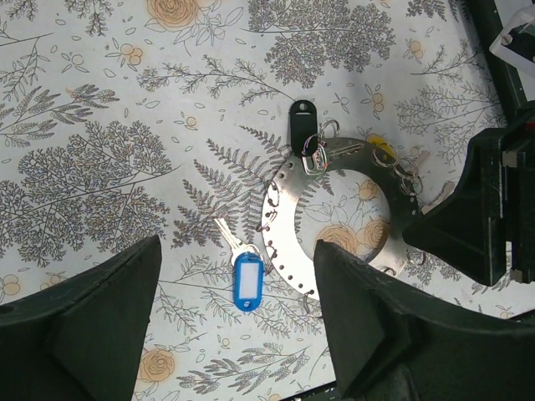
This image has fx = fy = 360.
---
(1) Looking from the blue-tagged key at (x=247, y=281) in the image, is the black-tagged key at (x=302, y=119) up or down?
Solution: up
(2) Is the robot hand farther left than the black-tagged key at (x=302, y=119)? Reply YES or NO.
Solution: YES
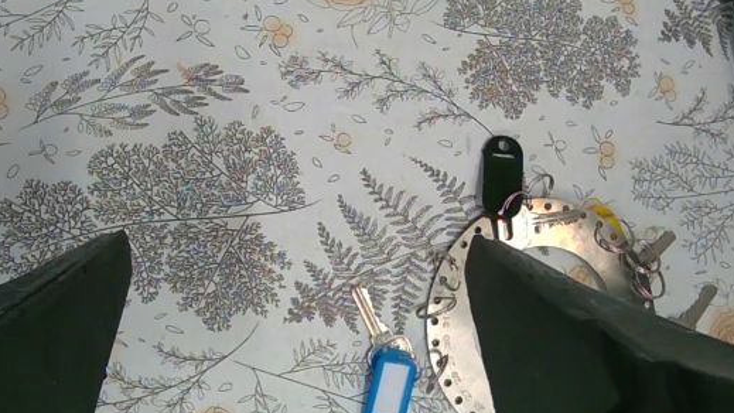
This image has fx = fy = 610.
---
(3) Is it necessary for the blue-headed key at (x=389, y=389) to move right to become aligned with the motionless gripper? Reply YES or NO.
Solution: NO
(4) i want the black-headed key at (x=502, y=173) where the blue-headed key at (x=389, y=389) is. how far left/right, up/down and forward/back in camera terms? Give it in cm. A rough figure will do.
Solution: 7 centimetres left / 11 centimetres down / 2 centimetres back
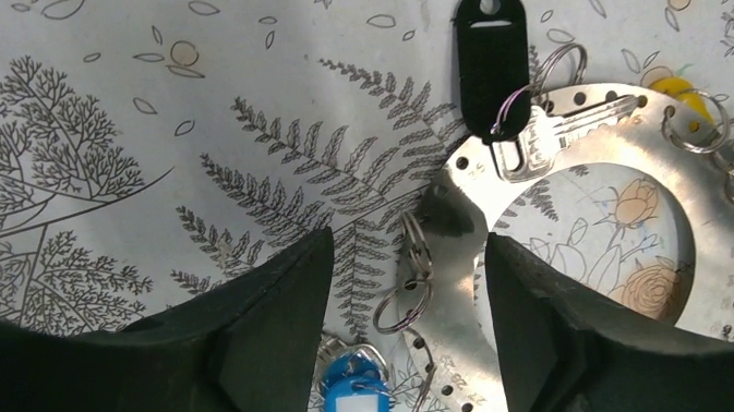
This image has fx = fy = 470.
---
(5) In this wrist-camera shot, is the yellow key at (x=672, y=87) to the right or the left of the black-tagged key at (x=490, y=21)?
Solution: right
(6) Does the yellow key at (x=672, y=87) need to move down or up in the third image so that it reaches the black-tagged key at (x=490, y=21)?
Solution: up
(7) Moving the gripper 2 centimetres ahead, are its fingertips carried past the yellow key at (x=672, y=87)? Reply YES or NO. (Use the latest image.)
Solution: NO
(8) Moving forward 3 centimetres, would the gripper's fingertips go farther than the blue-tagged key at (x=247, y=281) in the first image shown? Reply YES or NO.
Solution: NO
